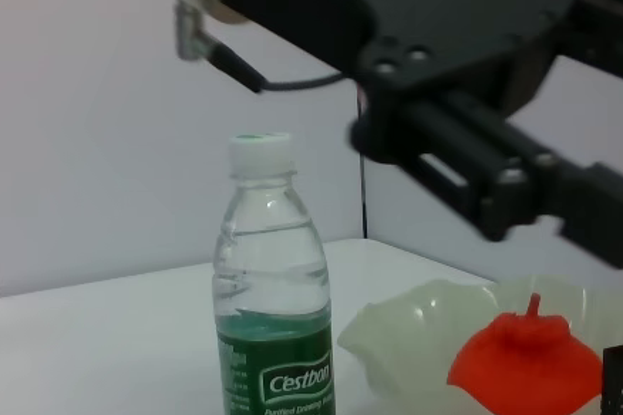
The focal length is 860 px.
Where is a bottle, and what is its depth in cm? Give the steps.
Location: (272, 284)
Edge pixels: (216, 312), (329, 307)
Size in the image = √((329 − 216)² + (312 − 307)²) = 113 px
Actual size ≈ 5.7 cm
Distance from the camera = focal length × actual size / size in the image = 860 × 5.7 / 113 = 43.4 cm
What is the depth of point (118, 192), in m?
0.85
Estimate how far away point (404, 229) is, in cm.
90.2
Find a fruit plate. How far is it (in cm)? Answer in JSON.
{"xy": [407, 338], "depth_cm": 54.7}
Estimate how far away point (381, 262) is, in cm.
86.4
